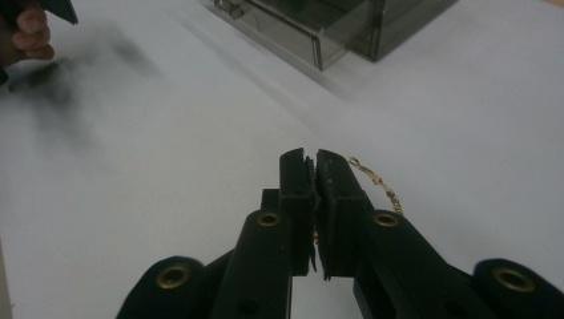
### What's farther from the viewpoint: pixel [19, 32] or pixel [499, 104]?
pixel [19, 32]

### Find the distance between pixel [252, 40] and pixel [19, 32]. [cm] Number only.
21.9

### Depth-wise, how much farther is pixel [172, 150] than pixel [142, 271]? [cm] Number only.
5.3

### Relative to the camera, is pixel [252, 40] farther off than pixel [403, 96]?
yes

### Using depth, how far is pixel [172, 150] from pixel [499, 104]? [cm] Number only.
26.6

